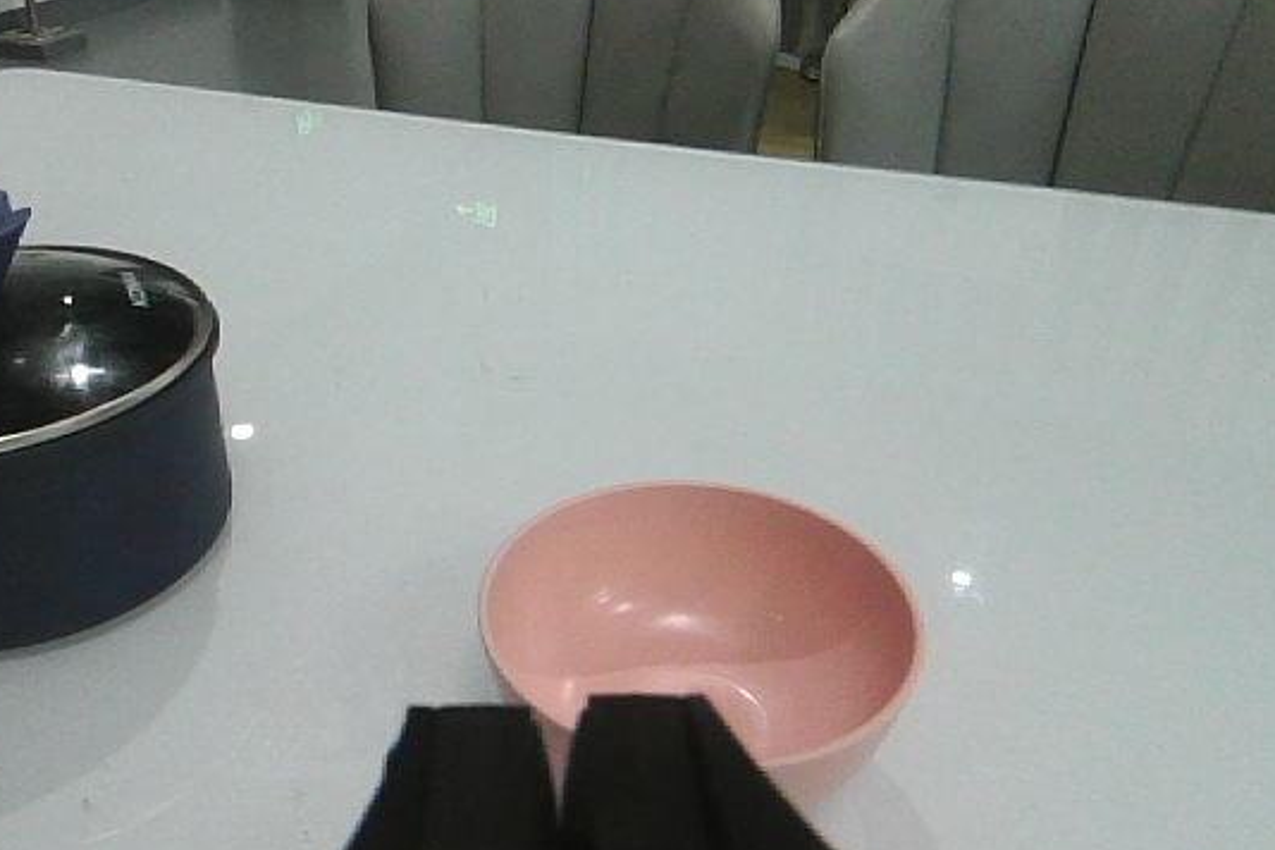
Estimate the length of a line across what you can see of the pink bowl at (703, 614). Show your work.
True size ~ 13.0 cm
Edges: (481, 621), (918, 666)
Size in the image = sqrt((918 - 481)**2 + (666 - 621)**2) = 439 px
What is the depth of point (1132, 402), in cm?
57.1
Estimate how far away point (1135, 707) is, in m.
0.398
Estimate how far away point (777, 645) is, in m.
0.401
